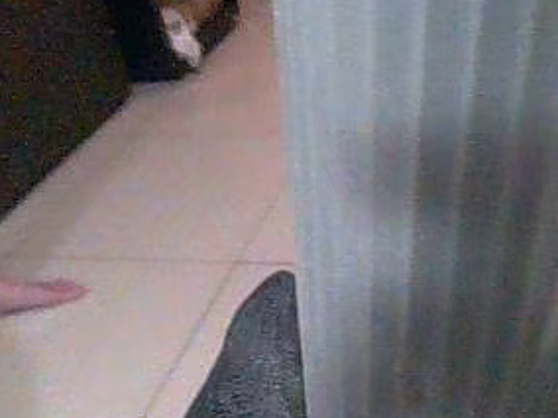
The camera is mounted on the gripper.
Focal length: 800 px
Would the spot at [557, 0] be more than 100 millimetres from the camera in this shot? no
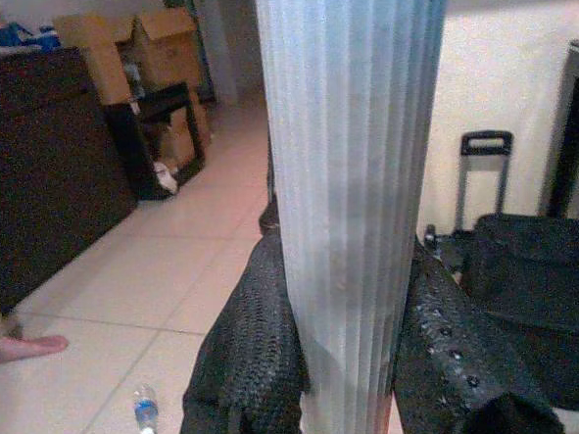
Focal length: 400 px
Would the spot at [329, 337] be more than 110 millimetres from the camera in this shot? no
